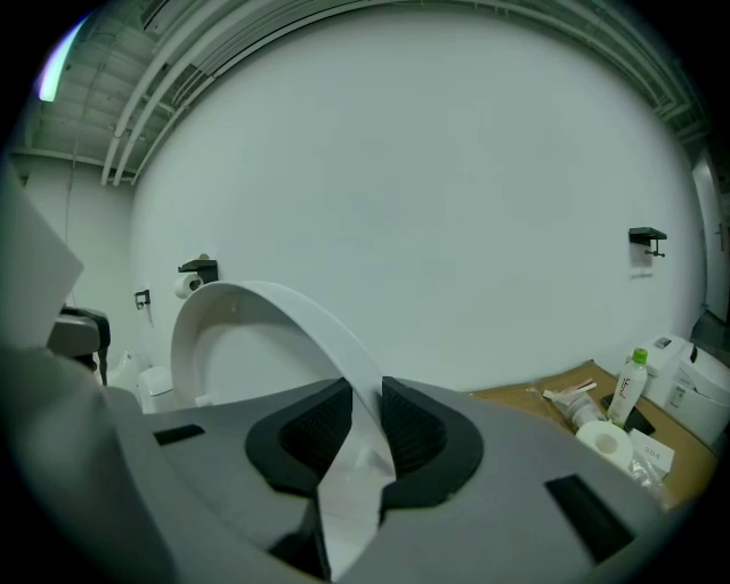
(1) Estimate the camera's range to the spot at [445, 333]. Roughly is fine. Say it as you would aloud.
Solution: thirty-nine centimetres
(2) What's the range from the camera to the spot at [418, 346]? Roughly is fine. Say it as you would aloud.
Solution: forty-one centimetres
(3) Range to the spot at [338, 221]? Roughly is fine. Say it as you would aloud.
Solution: forty-one centimetres
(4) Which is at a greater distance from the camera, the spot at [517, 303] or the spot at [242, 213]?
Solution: the spot at [242, 213]
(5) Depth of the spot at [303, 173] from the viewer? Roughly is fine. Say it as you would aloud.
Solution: forty-one centimetres
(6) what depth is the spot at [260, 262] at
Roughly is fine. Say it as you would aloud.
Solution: forty-seven centimetres
